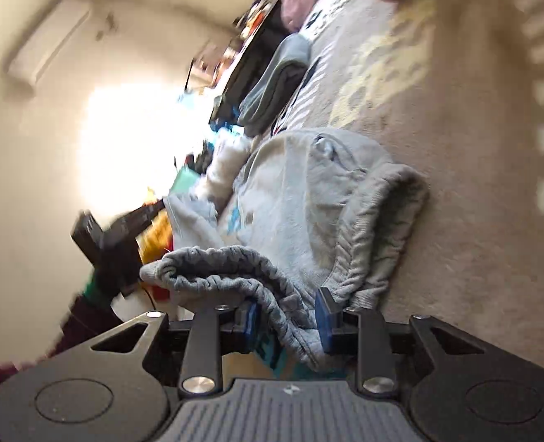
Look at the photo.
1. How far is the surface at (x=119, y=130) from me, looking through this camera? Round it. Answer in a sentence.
It's about 1.9 m away.
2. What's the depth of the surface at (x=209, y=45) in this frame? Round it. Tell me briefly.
Close to 2.1 m.
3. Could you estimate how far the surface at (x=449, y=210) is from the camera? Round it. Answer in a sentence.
It's 0.1 m away.
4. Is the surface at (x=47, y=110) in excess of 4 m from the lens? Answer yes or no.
No
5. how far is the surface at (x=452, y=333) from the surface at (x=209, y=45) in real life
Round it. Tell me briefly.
2.5 m or so.
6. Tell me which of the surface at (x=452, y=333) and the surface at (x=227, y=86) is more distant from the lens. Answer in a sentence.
The surface at (x=227, y=86) is further.
